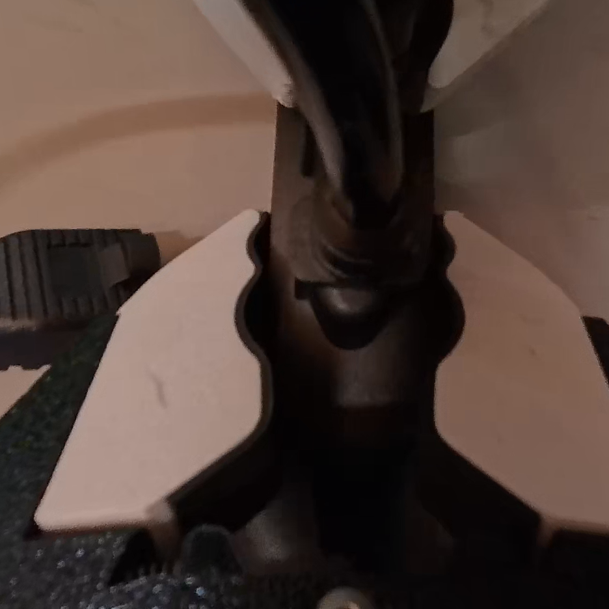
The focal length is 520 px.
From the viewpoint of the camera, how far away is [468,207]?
0.141 metres

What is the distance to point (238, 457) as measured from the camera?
7.1 cm

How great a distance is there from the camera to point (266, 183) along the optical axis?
0.149 meters

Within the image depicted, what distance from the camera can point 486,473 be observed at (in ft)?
0.218

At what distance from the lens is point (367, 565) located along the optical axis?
113mm

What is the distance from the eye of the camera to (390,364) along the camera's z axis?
106 mm

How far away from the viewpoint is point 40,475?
71mm

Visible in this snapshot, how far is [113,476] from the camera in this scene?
0.070 meters

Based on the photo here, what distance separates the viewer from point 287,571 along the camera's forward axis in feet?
0.378
